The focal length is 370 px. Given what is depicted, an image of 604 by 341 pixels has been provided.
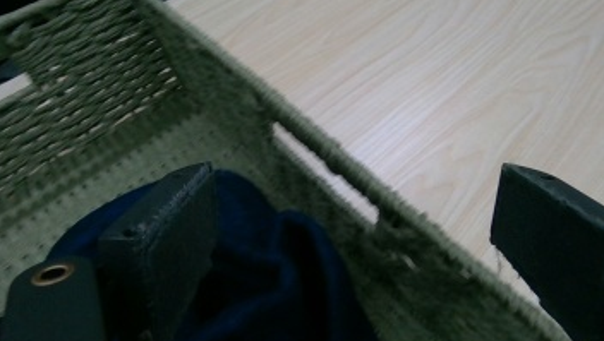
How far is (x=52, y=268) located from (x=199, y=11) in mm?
400

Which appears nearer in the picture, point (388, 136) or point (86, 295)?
point (86, 295)

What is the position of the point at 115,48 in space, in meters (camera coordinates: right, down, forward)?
(-0.136, -0.089, 0.277)

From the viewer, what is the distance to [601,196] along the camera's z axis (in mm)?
270

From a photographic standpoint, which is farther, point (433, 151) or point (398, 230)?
point (433, 151)

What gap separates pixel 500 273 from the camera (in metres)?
0.248

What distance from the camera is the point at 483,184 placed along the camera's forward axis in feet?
0.923

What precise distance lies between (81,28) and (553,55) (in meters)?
0.406

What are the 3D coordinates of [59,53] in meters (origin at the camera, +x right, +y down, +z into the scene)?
(-0.162, -0.078, 0.256)

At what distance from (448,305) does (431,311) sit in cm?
2.6

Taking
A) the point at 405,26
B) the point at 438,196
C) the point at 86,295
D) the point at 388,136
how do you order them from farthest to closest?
the point at 405,26
the point at 388,136
the point at 438,196
the point at 86,295

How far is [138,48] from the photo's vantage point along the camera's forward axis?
0.287 metres

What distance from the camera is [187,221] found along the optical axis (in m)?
0.081

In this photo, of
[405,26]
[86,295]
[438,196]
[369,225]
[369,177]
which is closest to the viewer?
[86,295]

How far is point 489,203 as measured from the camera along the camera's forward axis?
273 mm

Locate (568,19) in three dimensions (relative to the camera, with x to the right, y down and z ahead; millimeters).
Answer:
(284, -161, 374)

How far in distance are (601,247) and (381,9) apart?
38.3 centimetres

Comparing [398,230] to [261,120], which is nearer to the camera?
[398,230]

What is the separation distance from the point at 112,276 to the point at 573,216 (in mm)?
86

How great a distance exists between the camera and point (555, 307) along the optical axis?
75mm

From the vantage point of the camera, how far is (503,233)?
91 mm

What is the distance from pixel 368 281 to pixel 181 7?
1.163ft

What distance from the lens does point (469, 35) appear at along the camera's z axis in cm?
36.8
